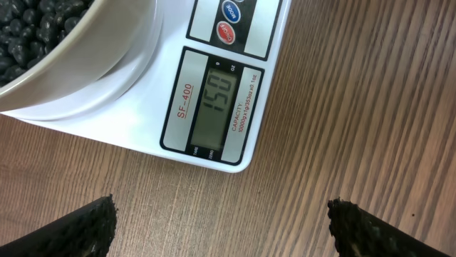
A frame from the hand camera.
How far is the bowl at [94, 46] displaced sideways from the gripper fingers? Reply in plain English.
4.5 cm to the left to line up with the bowl.
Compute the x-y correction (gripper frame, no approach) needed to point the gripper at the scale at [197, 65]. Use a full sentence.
It's 2.0 cm to the left and 4.3 cm up in the gripper's frame.
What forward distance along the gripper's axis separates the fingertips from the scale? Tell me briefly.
Estimated 8.2 cm.
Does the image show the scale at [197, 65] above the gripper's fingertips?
Yes.
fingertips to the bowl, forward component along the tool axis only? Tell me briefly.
1.3 cm.
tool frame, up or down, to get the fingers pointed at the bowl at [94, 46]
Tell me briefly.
You'd move up.
